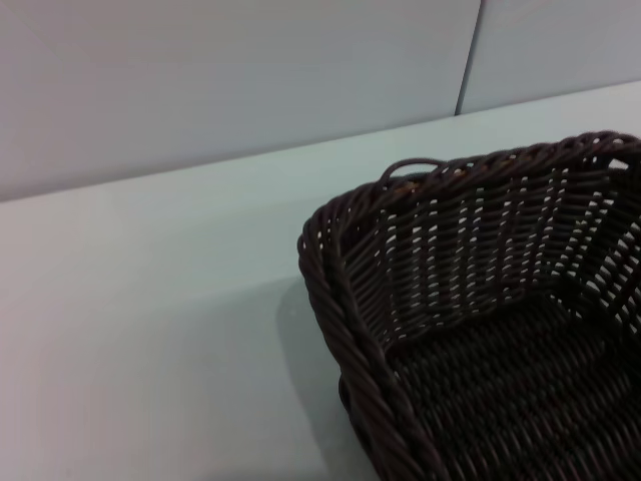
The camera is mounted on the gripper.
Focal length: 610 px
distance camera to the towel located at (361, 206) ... not visible
the spot at (483, 93) depth from viewpoint ... 541 millimetres
